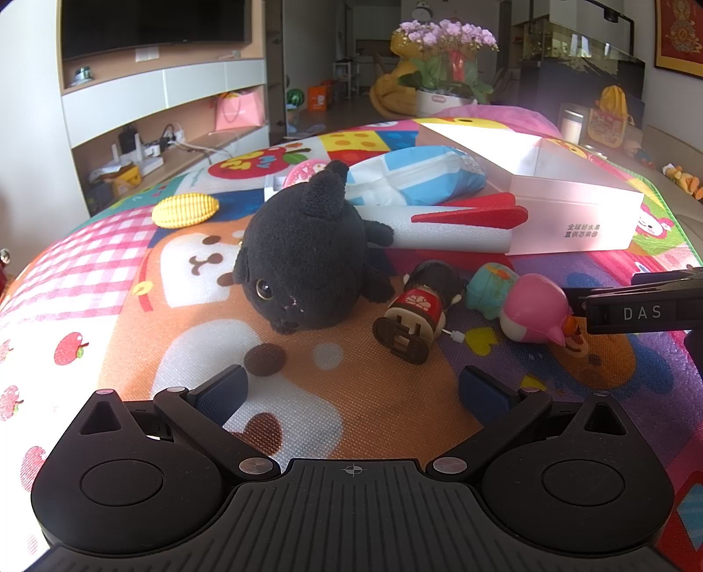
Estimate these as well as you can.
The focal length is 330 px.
Depth order question: does the spot at (x=156, y=124) come after the wind-up doll at (x=418, y=308) going away from the camera?
1) No
2) Yes
=> 2
How far does the black plush cat at (x=303, y=260) sit from the wind-up doll at (x=418, y=308)?
1) 3 centimeters
2) 6 centimeters
=> 2
Check if the spot at (x=201, y=448) is closer to camera than the black plush cat at (x=303, y=260).
1) No
2) Yes
=> 2
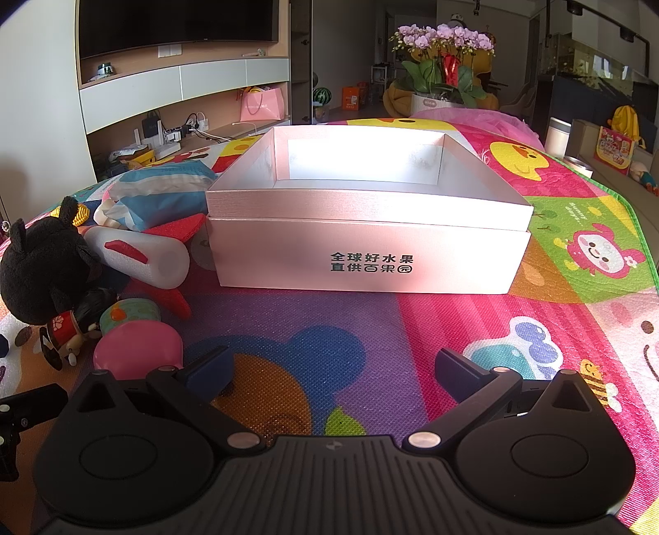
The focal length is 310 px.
Depth order question: does the empty pink box at (x=367, y=251) come after the cartoon mat at (x=577, y=288) going away from the camera?
1) Yes
2) No
=> 2
How far does the empty pink box at (x=367, y=251) sit from the cartoon mat at (x=577, y=288)?
1) 22 centimeters
2) 4 centimeters
3) 13 centimeters
4) 7 centimeters
=> 1
Check if the spot at (x=288, y=396) is closer to camera than the spot at (x=405, y=148).
1) No
2) Yes
=> 2
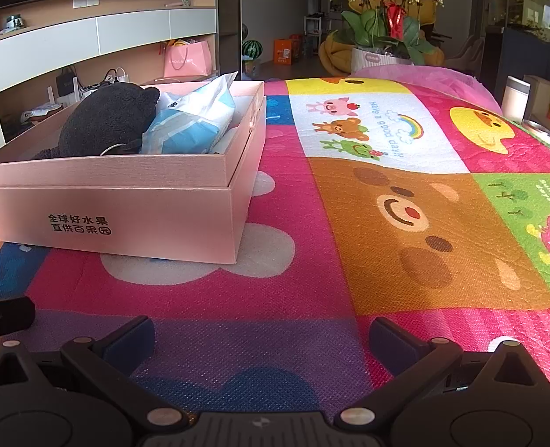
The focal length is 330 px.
Depth order question: does the colourful mat at (x=410, y=219) come after the white cup at (x=517, y=98) going away from the camera?
1) Yes
2) No
=> 2
How far does the colourful mat at (x=410, y=219) sit from the white cup at (x=517, y=98)?
1) 47 centimeters
2) 22 centimeters
3) 67 centimeters
4) 32 centimeters
=> 3
Check if the plush at (x=107, y=120) is closer to camera than the spot at (x=257, y=343).
1) Yes
2) No
=> 2
